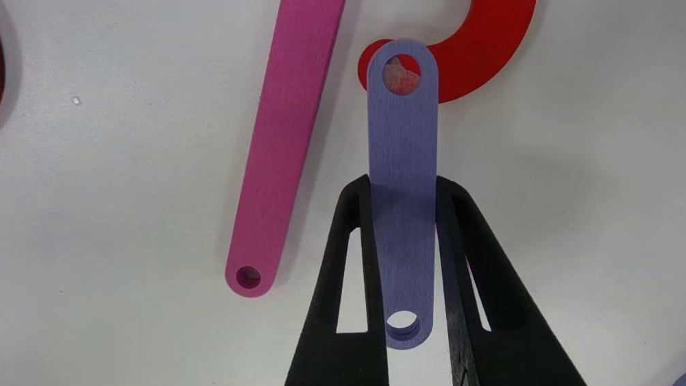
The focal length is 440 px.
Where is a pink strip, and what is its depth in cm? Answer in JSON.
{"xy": [291, 125], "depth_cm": 14.6}
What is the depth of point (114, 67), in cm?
14.6
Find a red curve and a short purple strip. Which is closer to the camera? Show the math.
Red curve: at (493, 43), depth ≈ 13.5 cm
Short purple strip: at (401, 139), depth ≈ 11.2 cm
Compare the depths: 11.2 < 13.5
Answer: short purple strip
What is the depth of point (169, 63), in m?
0.145
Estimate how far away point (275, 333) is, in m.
0.176
